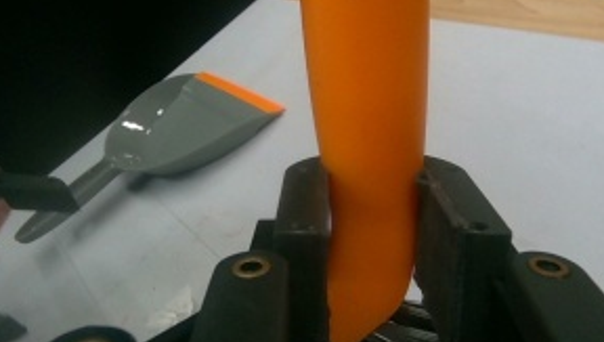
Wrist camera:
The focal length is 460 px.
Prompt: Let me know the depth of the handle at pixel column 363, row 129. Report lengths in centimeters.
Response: 8.9

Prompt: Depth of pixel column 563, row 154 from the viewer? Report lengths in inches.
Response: 10.8

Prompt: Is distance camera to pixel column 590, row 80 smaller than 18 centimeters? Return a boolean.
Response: false

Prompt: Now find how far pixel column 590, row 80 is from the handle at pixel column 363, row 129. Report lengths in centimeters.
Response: 28.5

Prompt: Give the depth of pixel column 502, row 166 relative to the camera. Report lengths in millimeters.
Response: 287

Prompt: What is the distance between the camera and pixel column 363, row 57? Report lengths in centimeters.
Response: 8.4

